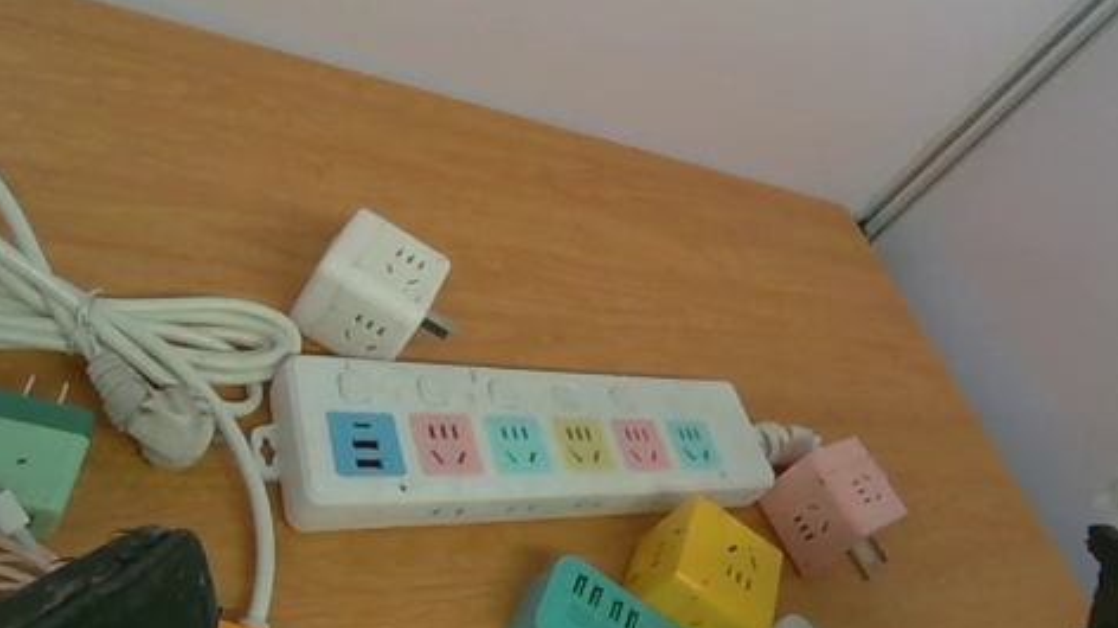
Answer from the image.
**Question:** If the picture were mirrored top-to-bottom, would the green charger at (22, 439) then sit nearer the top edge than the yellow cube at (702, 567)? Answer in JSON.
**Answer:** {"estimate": "no"}

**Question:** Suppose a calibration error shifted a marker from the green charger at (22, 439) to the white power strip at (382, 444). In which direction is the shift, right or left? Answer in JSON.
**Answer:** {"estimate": "right"}

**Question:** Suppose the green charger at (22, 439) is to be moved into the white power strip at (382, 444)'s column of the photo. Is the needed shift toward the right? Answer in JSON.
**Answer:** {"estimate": "yes"}

